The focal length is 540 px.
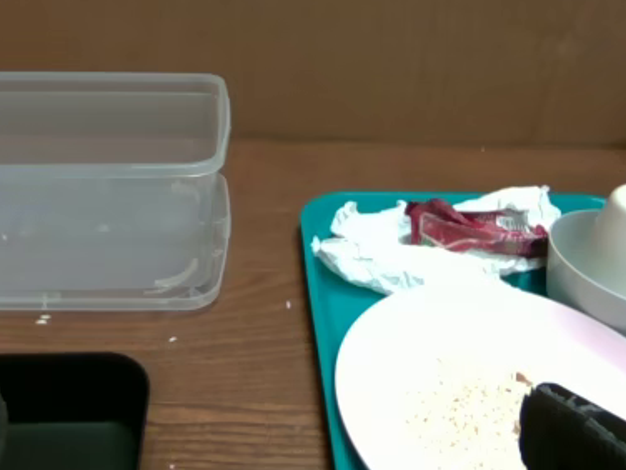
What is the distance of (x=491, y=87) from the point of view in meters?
0.60

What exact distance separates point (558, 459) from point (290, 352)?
0.25 m

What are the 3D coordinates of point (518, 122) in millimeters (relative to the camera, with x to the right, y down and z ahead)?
(232, -129, 631)

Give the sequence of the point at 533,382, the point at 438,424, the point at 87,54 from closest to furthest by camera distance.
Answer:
the point at 438,424
the point at 533,382
the point at 87,54

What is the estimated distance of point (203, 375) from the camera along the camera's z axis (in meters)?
0.31

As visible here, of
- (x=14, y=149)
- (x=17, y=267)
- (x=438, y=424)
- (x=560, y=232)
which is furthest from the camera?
(x=14, y=149)

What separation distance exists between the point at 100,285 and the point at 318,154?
0.985 ft

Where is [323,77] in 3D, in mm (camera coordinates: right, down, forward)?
(11, -170, 581)

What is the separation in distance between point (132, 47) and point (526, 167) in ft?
1.42

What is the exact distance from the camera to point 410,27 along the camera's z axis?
55.8 cm

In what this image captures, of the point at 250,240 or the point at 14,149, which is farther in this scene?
the point at 14,149

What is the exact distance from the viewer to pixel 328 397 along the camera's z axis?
0.30 m

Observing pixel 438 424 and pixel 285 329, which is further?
pixel 285 329

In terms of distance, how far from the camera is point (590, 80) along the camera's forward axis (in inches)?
24.06

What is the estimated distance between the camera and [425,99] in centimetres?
60.4

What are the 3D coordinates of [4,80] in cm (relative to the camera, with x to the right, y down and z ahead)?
(-25.9, -12.9, 42.7)

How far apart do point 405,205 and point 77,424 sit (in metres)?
0.27

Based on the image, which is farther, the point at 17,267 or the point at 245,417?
the point at 17,267

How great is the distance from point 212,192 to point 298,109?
306 millimetres

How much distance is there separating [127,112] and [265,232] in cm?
16.1

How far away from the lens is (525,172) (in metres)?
0.58

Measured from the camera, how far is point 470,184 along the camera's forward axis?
0.55 m

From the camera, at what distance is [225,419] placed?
0.941 feet
